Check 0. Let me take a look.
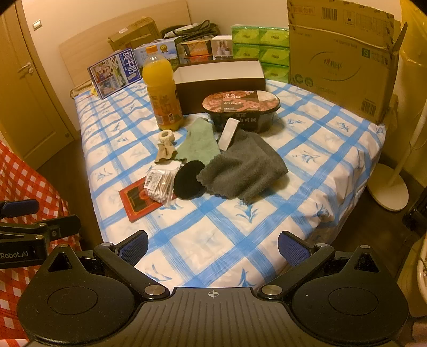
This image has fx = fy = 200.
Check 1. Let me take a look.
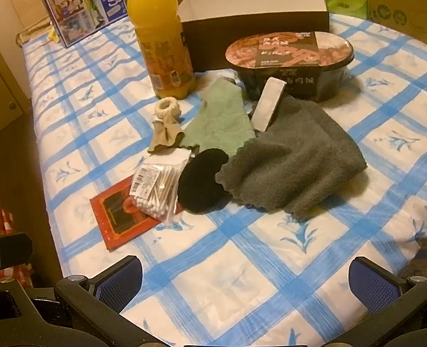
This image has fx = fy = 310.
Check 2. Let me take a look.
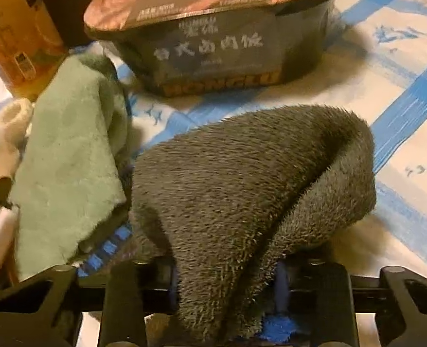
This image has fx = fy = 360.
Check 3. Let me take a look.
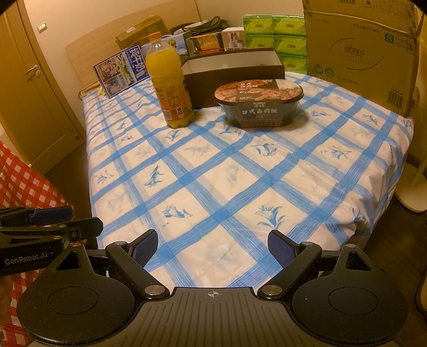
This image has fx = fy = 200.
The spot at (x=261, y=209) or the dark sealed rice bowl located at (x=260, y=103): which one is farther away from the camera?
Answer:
the dark sealed rice bowl located at (x=260, y=103)
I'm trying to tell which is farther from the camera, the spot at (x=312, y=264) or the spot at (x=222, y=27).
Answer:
the spot at (x=222, y=27)
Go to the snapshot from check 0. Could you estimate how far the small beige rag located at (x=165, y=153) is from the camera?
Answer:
19.4 inches
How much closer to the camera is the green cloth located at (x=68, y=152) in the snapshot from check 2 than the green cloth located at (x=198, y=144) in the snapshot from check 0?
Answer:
9.7 inches
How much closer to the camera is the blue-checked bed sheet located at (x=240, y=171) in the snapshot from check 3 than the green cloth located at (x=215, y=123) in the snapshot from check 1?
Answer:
2.6 inches
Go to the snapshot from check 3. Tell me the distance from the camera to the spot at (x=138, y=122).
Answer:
24.7 inches
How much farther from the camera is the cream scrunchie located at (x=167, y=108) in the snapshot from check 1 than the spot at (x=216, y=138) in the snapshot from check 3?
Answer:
4.0 inches
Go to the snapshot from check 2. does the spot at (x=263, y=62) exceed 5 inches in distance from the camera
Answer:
yes
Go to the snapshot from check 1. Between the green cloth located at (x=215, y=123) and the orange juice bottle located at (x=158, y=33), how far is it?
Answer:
8.1 inches
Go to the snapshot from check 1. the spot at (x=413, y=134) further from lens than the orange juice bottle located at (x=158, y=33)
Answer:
no
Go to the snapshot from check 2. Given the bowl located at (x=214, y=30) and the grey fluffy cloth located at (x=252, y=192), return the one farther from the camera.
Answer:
the bowl
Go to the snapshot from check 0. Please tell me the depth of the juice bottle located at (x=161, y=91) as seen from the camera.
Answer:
19.9 inches
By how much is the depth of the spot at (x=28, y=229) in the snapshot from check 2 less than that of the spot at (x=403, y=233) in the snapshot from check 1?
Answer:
4.2 inches
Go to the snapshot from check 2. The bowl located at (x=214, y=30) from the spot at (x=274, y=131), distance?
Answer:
5.7 inches
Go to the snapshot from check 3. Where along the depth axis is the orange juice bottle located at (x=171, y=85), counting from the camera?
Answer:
17.8 inches
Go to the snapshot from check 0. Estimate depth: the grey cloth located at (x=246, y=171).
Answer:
16.0 inches
